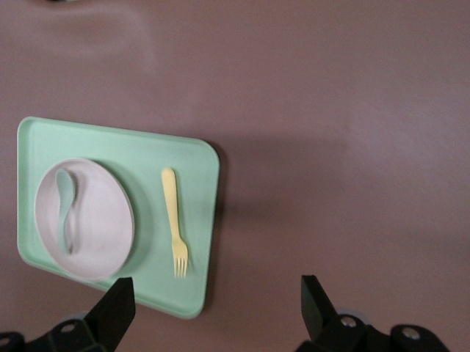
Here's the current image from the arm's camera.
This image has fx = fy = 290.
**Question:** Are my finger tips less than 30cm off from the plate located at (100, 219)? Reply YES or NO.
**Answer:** NO.

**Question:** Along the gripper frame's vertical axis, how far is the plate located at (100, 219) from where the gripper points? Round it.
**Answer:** Down: 4cm.

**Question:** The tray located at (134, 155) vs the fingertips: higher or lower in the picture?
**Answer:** Higher.

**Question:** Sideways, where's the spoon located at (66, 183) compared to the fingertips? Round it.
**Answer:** Left: 26cm.

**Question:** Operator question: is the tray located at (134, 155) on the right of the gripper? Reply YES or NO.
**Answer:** NO.

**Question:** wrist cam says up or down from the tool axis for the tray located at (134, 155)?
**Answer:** Up.

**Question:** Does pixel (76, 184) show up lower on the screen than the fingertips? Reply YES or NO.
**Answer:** NO.

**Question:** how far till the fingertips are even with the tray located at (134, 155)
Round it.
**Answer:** 28cm.

